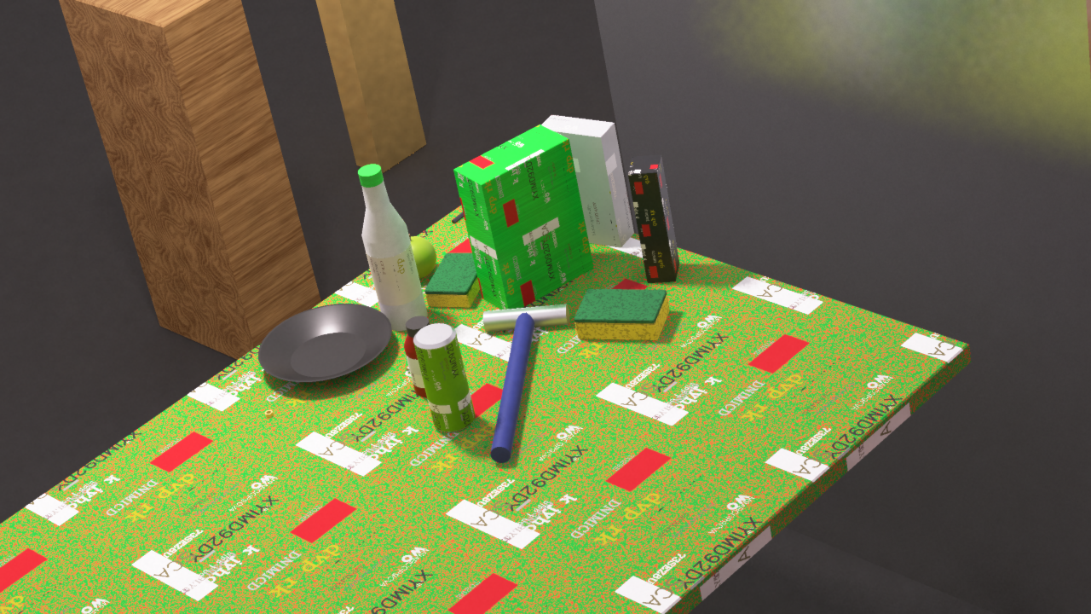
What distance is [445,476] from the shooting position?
2.983 m

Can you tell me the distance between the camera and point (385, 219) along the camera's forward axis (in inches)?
125.59

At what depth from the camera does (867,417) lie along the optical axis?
9.631ft

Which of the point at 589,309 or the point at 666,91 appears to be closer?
the point at 589,309

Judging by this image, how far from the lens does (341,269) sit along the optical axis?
488.3 centimetres

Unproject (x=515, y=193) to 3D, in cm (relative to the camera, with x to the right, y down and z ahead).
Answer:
(-3.9, -14.7, 318.6)

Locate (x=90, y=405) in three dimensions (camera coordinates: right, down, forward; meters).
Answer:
(-0.854, 0.185, 4.627)

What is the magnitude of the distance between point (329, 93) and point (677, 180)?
1.962 meters

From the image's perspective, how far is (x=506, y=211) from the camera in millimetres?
3188

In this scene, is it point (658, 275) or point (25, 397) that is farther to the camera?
point (25, 397)

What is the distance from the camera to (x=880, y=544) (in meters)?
3.823

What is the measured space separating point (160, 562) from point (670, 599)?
2.084ft

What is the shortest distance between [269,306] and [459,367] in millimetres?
1631

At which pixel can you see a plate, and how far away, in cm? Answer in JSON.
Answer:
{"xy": [325, 343], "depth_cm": 327.0}

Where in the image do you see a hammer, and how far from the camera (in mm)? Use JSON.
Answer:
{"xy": [517, 364], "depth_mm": 3112}

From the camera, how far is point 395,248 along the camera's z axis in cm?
320.4

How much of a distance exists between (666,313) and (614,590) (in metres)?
0.538

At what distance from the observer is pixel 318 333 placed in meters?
3.289

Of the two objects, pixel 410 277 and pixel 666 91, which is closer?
pixel 410 277
